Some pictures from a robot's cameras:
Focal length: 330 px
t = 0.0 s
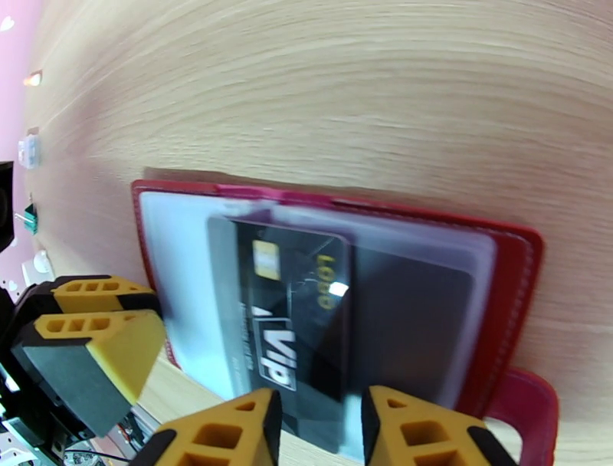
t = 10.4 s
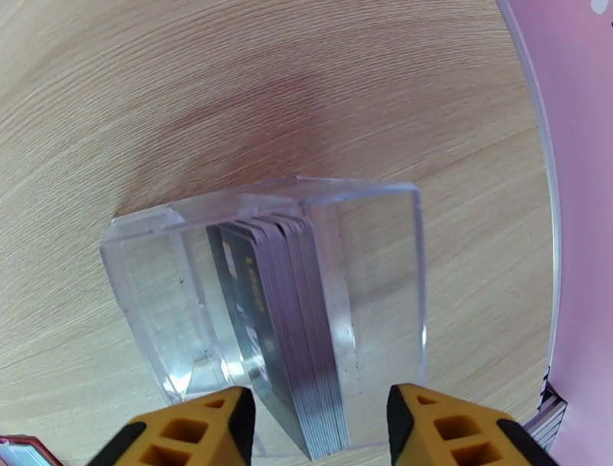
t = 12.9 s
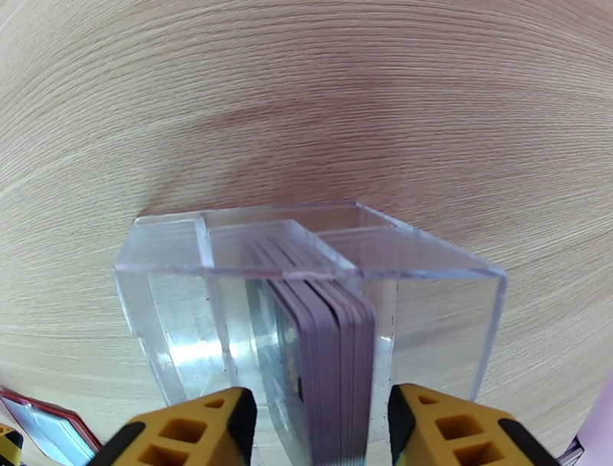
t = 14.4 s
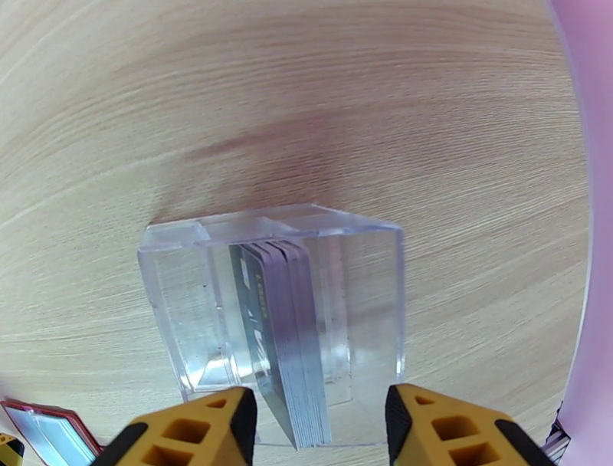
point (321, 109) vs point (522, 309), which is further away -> point (522, 309)
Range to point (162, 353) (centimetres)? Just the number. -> 17
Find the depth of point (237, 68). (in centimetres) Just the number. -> 14
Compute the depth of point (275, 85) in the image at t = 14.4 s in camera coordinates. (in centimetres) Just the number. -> 15
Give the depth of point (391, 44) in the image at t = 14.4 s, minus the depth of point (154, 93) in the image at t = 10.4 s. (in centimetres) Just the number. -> 3
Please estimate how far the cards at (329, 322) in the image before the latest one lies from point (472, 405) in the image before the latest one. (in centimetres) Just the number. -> 5
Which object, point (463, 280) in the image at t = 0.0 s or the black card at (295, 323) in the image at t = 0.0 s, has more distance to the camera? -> black card at (295, 323) in the image at t = 0.0 s
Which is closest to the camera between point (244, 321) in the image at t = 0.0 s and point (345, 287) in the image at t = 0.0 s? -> point (345, 287) in the image at t = 0.0 s
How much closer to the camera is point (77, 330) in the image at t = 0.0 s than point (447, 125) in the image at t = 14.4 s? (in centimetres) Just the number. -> 6
